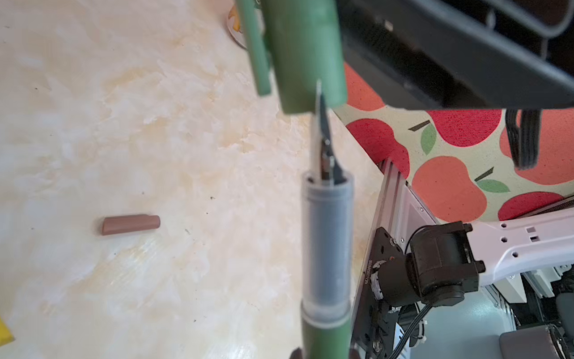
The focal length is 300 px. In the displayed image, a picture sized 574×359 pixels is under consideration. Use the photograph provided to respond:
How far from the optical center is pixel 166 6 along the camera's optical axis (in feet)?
1.358

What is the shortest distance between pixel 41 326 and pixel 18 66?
0.631ft

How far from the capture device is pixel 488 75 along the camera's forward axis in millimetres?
63

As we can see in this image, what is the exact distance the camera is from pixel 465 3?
0.054m

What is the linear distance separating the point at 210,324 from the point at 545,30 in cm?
28.6

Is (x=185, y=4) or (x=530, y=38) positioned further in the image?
(x=185, y=4)

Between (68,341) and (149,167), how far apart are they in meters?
0.142

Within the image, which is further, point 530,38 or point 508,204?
point 508,204

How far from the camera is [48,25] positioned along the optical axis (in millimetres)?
303

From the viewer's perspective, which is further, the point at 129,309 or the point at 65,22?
the point at 65,22

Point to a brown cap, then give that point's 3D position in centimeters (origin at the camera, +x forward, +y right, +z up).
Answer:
(130, 224), at (26.0, -12.4, -3.5)

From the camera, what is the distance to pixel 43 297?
216 mm

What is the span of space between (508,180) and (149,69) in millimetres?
671

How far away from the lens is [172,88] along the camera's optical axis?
0.361 m

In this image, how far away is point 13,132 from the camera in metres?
0.249

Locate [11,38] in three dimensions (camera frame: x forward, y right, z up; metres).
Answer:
(0.278, -0.222, 0.107)

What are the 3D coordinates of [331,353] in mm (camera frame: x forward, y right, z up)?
(67, 11, -38)

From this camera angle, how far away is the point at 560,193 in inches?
21.94

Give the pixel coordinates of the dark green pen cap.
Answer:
[303,35]
